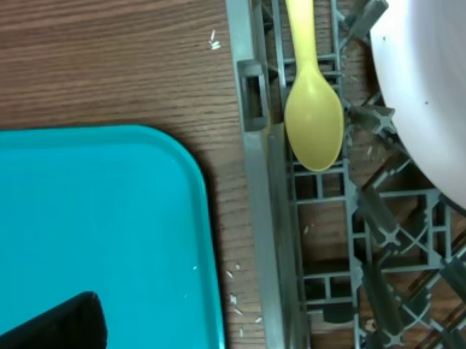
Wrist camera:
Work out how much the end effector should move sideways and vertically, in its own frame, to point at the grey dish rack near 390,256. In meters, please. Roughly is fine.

The in-plane displacement from the gripper axis to the grey dish rack near 390,256 amounts to 0.07 m right and 0.09 m down.

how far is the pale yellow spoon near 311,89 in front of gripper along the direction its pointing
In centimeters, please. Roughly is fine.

Approximately 14 cm.

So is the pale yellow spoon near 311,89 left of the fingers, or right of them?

right

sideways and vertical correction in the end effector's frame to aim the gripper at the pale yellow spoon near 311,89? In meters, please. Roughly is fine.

The gripper should go 0.01 m right and 0.02 m up.

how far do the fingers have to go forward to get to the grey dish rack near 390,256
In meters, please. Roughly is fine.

The grey dish rack near 390,256 is 0.15 m ahead.

